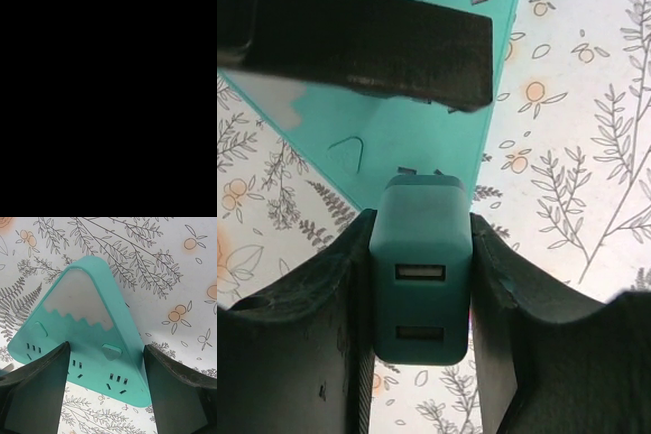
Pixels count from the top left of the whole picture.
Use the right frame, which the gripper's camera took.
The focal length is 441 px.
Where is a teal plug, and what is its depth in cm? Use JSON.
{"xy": [420, 283], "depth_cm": 11.0}
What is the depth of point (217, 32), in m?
0.072
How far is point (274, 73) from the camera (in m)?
0.082
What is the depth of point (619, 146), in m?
0.196
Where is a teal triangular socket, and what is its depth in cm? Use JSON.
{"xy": [401, 137], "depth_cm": 17.5}
